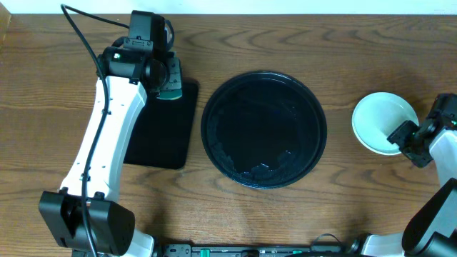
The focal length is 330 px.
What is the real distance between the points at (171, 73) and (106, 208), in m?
0.347
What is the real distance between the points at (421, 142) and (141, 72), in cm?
58.3
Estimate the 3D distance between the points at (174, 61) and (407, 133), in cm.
57.5
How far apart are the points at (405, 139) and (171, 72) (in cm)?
57.1
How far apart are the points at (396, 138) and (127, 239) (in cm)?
65.0
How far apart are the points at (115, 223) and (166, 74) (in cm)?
31.8
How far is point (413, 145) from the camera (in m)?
0.735
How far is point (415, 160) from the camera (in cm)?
77.4
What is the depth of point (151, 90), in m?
0.680
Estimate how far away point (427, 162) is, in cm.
76.9
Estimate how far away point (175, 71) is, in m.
0.675
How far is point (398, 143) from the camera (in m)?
0.786
